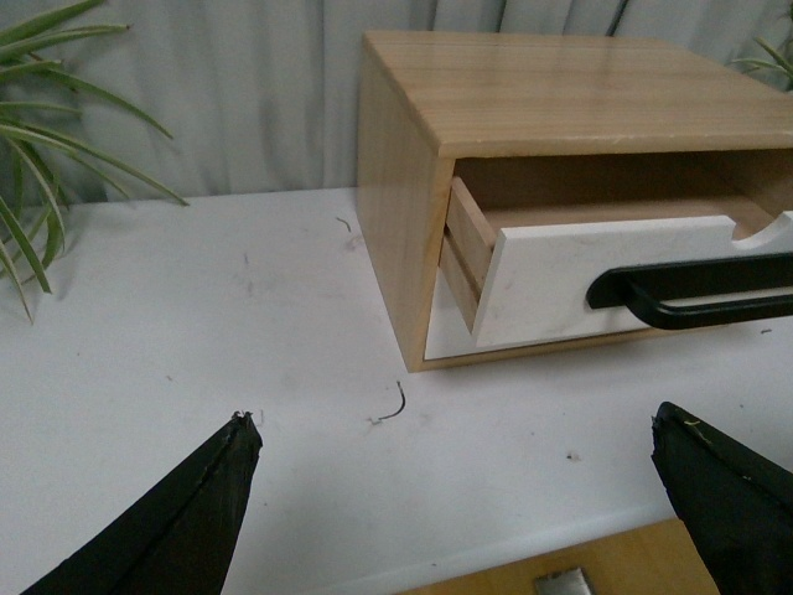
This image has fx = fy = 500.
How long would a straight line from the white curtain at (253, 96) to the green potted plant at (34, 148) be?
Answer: 214mm
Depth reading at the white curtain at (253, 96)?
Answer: 536mm
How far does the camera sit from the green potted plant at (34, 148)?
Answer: 455mm
